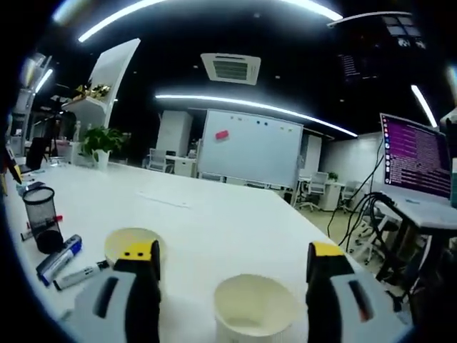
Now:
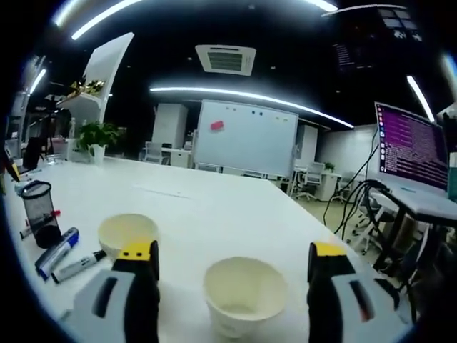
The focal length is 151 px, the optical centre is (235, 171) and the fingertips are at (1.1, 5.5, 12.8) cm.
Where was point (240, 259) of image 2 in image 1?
[250, 276]
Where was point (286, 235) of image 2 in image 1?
[290, 247]
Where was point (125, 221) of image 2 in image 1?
[130, 234]
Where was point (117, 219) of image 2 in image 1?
[122, 232]
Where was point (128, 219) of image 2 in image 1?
[133, 232]
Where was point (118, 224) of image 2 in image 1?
[123, 237]
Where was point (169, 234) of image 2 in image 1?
[173, 245]
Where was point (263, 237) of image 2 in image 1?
[267, 250]
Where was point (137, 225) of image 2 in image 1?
[142, 236]
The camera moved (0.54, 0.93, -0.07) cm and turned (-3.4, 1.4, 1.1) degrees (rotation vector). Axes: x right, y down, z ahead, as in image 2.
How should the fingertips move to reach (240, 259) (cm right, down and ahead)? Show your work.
Same point in image 1: (250, 276)
Lens distortion: too large to triangulate
Depth ≈ 12.8 cm
Right of the camera ≈ 0.5 cm
Down from the camera ≈ 8.4 cm
Offset = (right, down, depth) - fingertips = (0.5, 8.4, 12.8) - (1.1, 5.5, 12.8) = (-0.6, 2.9, 0.0) cm
If I closed now, would that point be between the fingertips? no
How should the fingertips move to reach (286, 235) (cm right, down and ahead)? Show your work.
Same point in image 1: (290, 247)
Lens distortion: too large to triangulate
Depth ≈ 34.0 cm
Right of the camera ≈ 12.9 cm
Down from the camera ≈ 16.0 cm
Offset = (right, down, depth) - fingertips = (12.9, 16.0, 34.0) - (1.1, 5.5, 12.8) = (11.8, 10.5, 21.2) cm
If I closed now, would that point be between the fingertips? no
